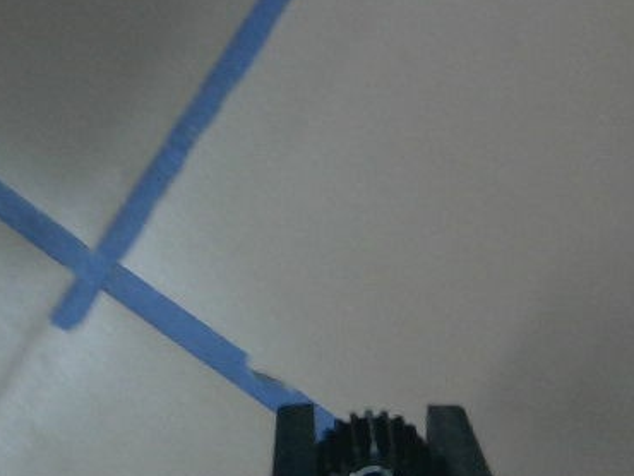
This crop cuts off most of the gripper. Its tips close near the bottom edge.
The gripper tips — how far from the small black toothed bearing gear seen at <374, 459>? 0.014 meters
